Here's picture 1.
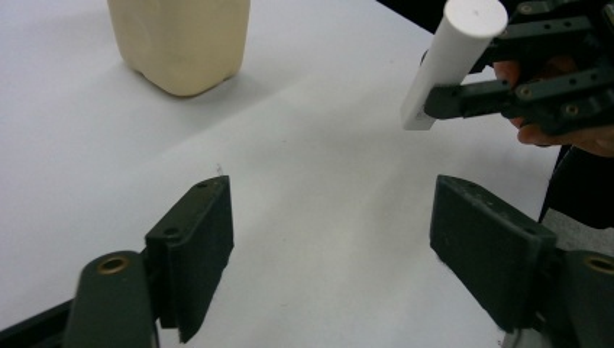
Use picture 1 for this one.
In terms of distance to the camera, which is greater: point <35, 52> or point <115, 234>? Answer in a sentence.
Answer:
When point <35, 52> and point <115, 234> are compared by camera distance, the farther is point <35, 52>.
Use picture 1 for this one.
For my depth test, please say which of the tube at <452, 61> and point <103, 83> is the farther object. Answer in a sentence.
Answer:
Between the tube at <452, 61> and point <103, 83>, the one lying at greater depth is point <103, 83>.
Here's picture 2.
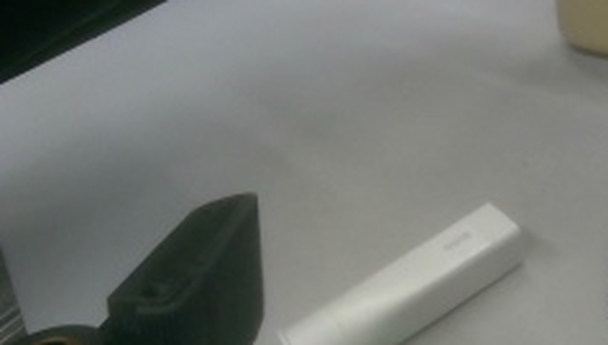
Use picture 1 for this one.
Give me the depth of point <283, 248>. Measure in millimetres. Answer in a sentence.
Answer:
In camera coordinates, point <283, 248> has a depth of 202 mm.
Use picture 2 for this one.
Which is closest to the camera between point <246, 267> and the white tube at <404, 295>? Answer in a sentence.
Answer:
Checking point <246, 267> against the white tube at <404, 295>, the one with less depth is point <246, 267>.
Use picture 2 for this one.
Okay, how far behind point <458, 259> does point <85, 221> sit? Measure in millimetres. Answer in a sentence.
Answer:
How much farther point <85, 221> is than point <458, 259> from the camera: 132 mm.
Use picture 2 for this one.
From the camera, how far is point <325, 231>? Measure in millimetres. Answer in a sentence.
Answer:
Along the camera's viewing axis, point <325, 231> is 244 mm out.
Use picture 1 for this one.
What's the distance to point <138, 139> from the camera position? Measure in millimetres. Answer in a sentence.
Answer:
In camera coordinates, point <138, 139> has a depth of 226 mm.
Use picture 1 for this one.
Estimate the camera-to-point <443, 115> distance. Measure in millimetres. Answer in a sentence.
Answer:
The camera sees point <443, 115> at a depth of 186 mm.
